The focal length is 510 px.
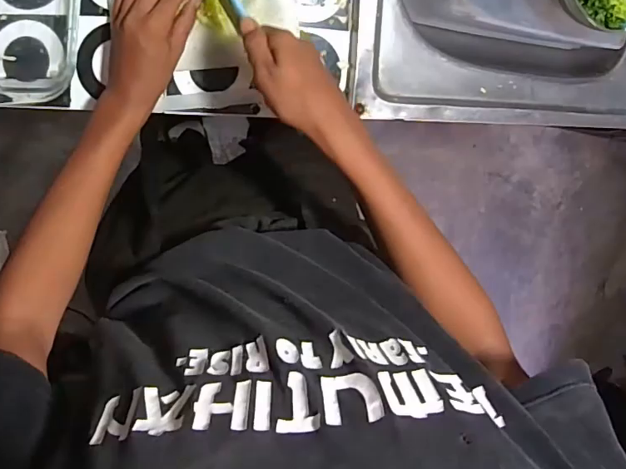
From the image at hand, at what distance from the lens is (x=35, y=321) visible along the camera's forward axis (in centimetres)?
34.5

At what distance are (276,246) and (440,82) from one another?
1.030ft

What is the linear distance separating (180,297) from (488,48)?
487 mm

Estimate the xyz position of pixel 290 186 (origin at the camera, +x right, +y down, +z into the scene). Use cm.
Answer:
(-2.5, -5.4, 57.3)

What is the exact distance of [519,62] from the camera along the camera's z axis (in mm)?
626

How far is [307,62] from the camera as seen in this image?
39.8 cm

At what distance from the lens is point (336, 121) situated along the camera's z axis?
395 millimetres

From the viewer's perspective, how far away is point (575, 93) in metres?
0.67

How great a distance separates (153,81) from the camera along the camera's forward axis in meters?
0.44

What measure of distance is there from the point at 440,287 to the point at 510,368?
89mm

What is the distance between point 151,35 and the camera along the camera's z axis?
42.1 cm

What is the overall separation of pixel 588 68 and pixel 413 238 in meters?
0.51

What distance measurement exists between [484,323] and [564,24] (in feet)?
1.42

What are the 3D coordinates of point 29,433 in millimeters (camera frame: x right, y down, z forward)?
(-162, 133, 265)

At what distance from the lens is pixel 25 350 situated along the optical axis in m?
0.33

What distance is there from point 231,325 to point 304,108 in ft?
0.59

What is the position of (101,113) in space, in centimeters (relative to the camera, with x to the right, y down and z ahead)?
(-19.2, -10.7, 42.9)

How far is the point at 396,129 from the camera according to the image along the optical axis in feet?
4.75
